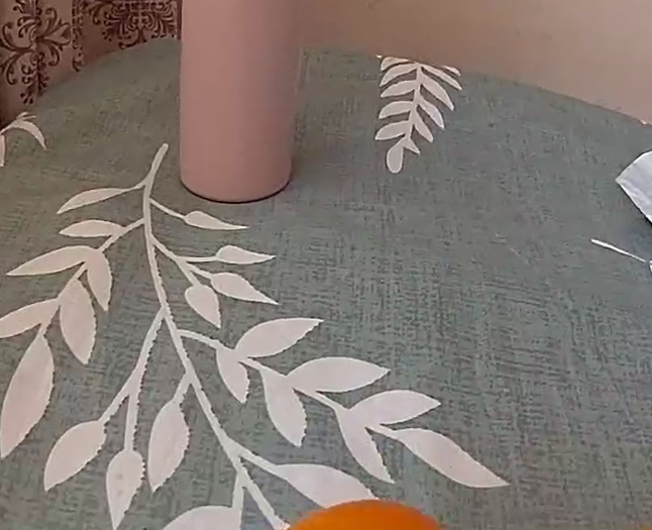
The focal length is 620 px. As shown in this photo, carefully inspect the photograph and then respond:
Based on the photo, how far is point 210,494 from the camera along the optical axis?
0.622ft

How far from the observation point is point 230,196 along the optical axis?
1.135 feet

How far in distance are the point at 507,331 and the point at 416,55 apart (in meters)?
0.875

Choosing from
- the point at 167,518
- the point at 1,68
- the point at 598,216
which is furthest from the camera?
the point at 1,68

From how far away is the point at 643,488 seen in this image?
211mm

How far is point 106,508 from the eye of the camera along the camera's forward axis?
179 millimetres

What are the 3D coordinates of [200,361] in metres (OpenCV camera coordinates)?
(-0.049, 0.037, 0.236)

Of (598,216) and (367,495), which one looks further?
(598,216)

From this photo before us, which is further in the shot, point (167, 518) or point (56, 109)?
point (56, 109)

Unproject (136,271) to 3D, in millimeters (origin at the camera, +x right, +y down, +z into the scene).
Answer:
(-85, 0, 274)

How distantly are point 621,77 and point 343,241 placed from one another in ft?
3.082

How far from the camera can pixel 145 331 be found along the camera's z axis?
0.804 ft

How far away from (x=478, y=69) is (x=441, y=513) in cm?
99.1

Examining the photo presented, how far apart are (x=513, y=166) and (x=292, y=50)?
7.22 inches

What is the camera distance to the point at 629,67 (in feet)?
3.294

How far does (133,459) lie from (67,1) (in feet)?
1.518

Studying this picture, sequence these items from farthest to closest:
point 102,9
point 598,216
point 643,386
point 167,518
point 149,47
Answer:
point 102,9 > point 149,47 > point 598,216 > point 643,386 > point 167,518

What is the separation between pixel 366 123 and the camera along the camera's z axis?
43.5 cm

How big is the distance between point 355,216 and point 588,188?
18.9 centimetres

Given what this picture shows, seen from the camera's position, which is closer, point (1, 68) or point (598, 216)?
point (598, 216)

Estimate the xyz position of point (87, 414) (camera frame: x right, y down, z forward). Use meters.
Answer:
(-0.086, 0.050, 0.207)

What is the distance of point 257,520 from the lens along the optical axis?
0.184m

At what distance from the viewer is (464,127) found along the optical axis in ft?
1.455
